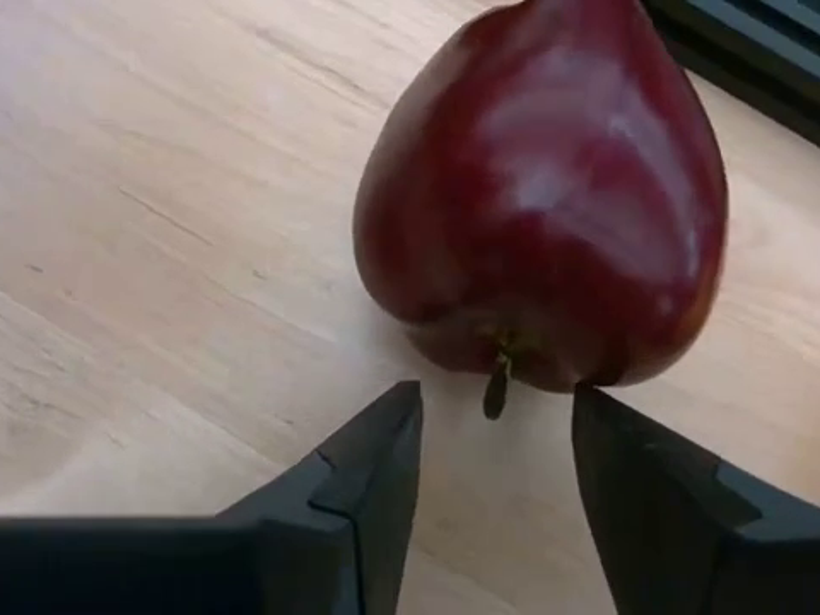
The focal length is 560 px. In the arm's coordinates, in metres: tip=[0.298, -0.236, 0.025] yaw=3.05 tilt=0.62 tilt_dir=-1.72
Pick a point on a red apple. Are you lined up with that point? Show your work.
Red apple: pixel (542, 197)
Spot straight below the gripper: (489, 414)
Offset right in the picture ≈ 0.001 m
Offset up in the picture ≈ 0.027 m
Picture right, in the arm's axes = (cos(yaw), sin(yaw)) = (cos(3.05), sin(3.05)) = (-0.996, 0.091)
Picture up, in the arm's axes = (-sin(yaw), cos(yaw)) = (-0.091, -0.996)
Move = offset right × picture right + offset up × picture up = 0.001 × (-0.996, 0.091) + 0.027 × (-0.091, -0.996) = (-0.003, -0.027) m
New position = tip + move = (0.298, -0.236) + (-0.003, -0.027) = (0.295, -0.263) m
Distance to move = √((-0.003)² + (-0.027)²) = 0.027 m
Lined up (within 0.02 m)? 0.027 ≥ 0.02, so no
